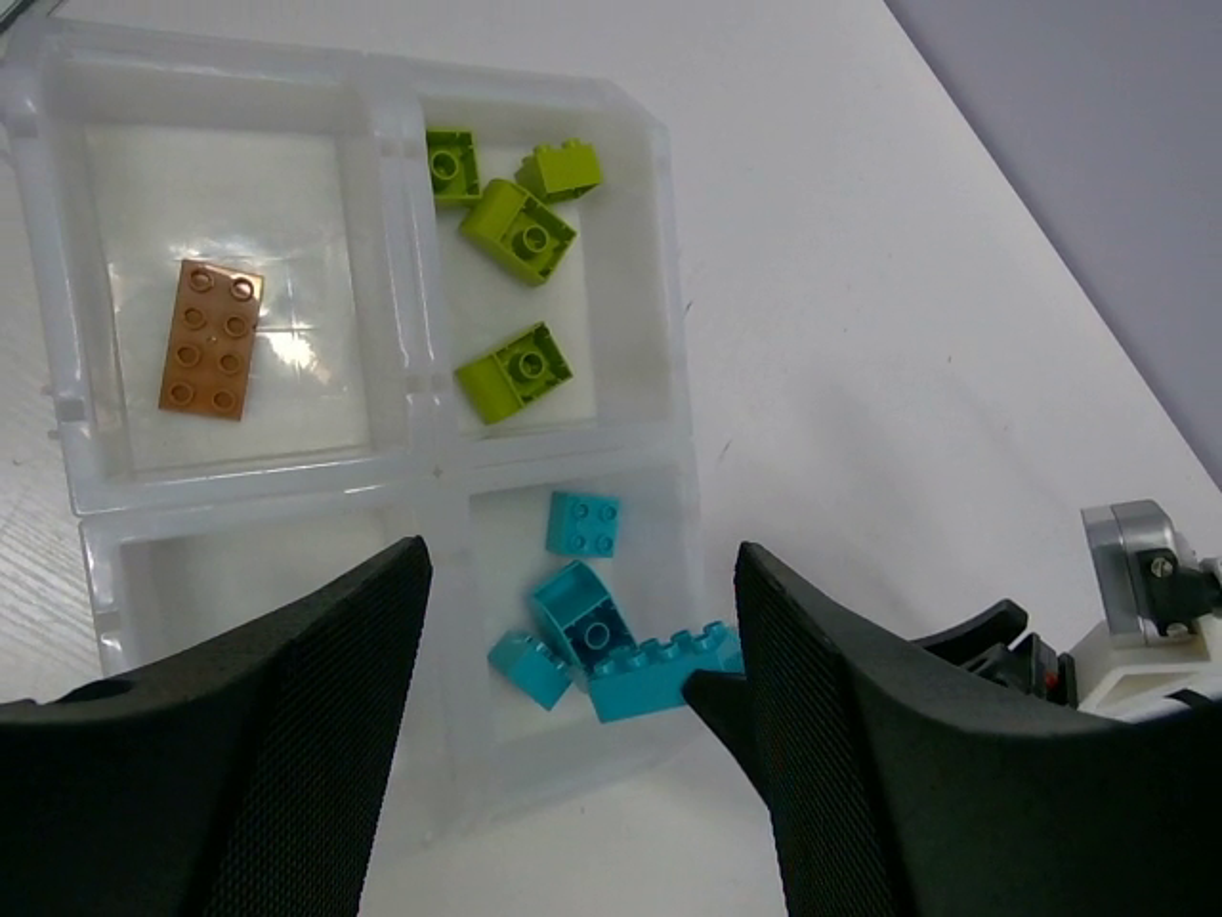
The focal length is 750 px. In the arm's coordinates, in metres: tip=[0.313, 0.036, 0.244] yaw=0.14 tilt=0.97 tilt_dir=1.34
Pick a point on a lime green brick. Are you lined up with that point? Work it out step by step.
Lime green brick: at (516, 373)
Where the gripper would land if lowered straight down: (404, 505)
Error right in the picture ≈ 0.067 m
Error up in the picture ≈ 0.061 m
Picture right, in the arm's axes = (cos(yaw), sin(yaw)) = (cos(0.14), sin(0.14)) = (0.990, 0.140)
Picture up, in the arm's axes = (-sin(yaw), cos(yaw)) = (-0.140, 0.990)
Move = error right × picture right + error up × picture up = 0.067 × (0.990, 0.140) + 0.061 × (-0.140, 0.990) = (0.058, 0.070) m
Goal = tip + move = (0.313, 0.036) + (0.058, 0.070) = (0.371, 0.106) m
Distance to move = √(0.058² + 0.070²) = 0.091 m
Lined up (within 0.02 m)? 0.091 ≥ 0.02, so no
